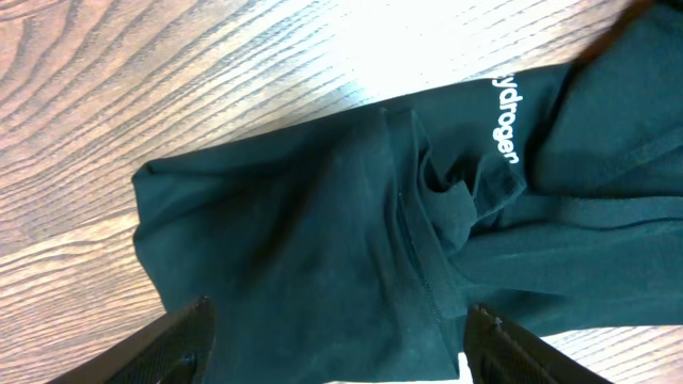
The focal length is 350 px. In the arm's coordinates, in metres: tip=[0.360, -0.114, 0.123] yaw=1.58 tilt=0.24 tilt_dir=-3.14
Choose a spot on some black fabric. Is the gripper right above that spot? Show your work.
Black fabric: at (390, 213)
Going straight down, the gripper lands at: (340, 213)
Offset right in the picture ≈ 0.028 m
Offset up in the picture ≈ 0.000 m
Picture right, in the arm's axes = (cos(yaw), sin(yaw)) = (cos(1.58), sin(1.58)) = (-0.009, 1.000)
Picture up, in the arm's axes = (-sin(yaw), cos(yaw)) = (-1.000, -0.009)
Move = offset right * picture right + offset up * picture up = 0.028 * (-0.009, 1.000) + 0.000 * (-1.000, -0.009) = (0.000, 0.028) m
Target = tip + move = (0.360, -0.114) + (0.000, 0.028) = (0.360, -0.086) m
Length of the move = sqrt(0.000^2 + 0.028^2) = 0.028 m
Lined up (within 0.02 m)? 0.028 >= 0.02, so no
